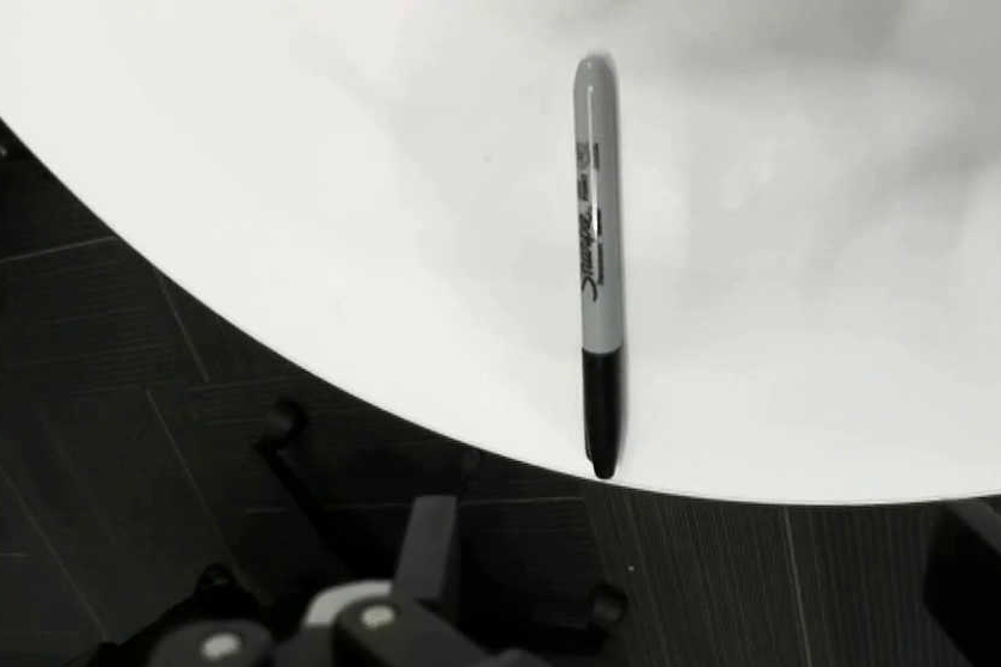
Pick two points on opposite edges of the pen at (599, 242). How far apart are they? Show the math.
Actual size: about 13.7 cm
Edge pixels: (594, 54), (607, 478)
Apparent size = sqrt((607 - 594)^2 + (478 - 54)^2) = 424 px
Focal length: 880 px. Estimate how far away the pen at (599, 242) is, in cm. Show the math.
Depth = focal length * actual size / apparent size = 880 * 13.7 / 424 = 28.4 cm
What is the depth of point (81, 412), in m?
1.51
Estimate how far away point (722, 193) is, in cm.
25.0
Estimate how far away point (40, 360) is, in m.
1.47
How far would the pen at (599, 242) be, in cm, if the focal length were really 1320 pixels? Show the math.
Depth = focal length * actual size / apparent size = 1320 * 13.7 / 424 = 42.7 cm
